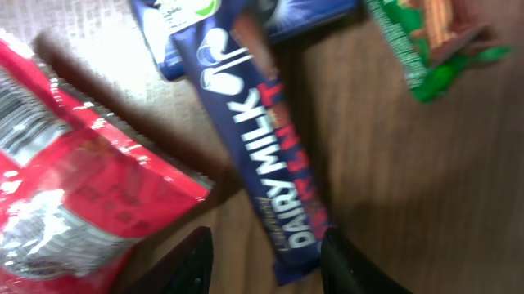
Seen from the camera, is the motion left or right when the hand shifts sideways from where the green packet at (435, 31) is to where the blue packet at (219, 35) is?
left
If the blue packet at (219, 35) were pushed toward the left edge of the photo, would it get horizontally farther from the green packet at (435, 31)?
yes
